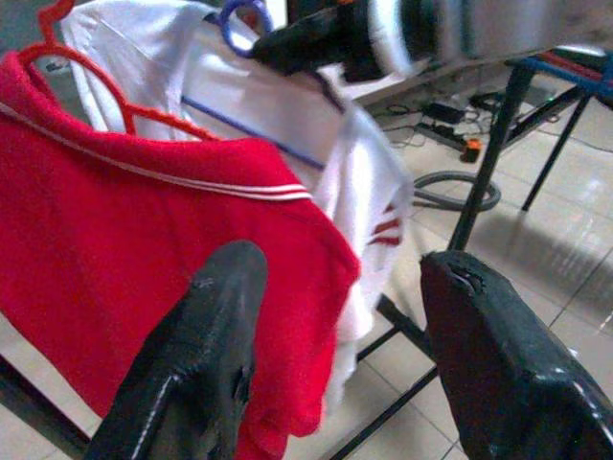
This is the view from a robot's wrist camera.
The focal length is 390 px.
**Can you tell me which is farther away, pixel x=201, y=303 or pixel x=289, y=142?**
The more distant is pixel x=289, y=142.

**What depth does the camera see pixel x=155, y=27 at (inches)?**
12.6 in or so.

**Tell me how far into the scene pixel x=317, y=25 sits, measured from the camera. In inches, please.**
Looks like 9.7 in.

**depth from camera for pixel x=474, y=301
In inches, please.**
Roughly 2.9 in.

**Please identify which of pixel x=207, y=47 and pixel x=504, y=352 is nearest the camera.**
Pixel x=504, y=352 is closer to the camera.

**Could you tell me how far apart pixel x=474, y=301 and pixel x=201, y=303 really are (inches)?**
Best guess: 2.0 in.

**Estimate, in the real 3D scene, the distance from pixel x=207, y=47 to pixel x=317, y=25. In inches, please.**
~4.4 in

